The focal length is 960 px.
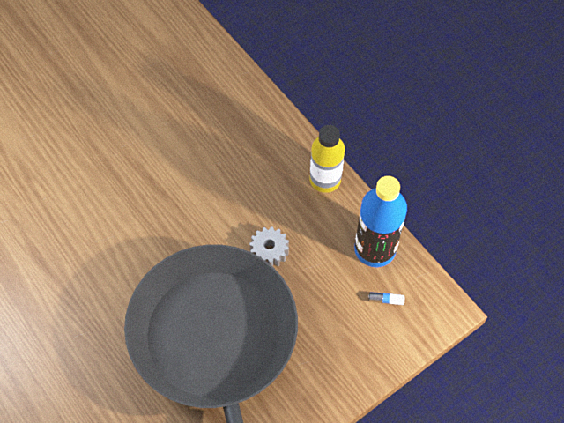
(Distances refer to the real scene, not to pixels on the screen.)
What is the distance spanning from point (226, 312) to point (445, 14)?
1678 mm

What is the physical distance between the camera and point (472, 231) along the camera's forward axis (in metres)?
2.48

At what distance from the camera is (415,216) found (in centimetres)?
249.8

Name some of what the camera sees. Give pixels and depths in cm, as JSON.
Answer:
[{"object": "gear", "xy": [270, 241], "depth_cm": 142.3}, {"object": "pan", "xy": [211, 327], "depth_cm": 137.4}]

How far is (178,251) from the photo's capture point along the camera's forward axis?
1.38 m

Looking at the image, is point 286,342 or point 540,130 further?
point 540,130

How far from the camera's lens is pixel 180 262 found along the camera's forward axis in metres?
1.39

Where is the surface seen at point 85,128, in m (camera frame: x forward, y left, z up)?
(1.530, 0.312, 0.132)

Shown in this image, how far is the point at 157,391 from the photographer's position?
4.227 ft

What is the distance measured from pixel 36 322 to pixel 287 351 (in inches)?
14.36

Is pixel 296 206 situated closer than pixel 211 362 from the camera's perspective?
No

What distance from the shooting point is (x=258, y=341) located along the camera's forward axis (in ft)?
4.48

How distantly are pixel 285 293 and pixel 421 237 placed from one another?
116.4 centimetres

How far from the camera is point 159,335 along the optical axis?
1.37m

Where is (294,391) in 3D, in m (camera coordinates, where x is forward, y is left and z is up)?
(1.335, -0.018, -0.249)

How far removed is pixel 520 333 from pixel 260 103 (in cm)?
111.5

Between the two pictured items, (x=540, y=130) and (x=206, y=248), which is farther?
(x=540, y=130)

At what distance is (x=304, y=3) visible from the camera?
2.81m
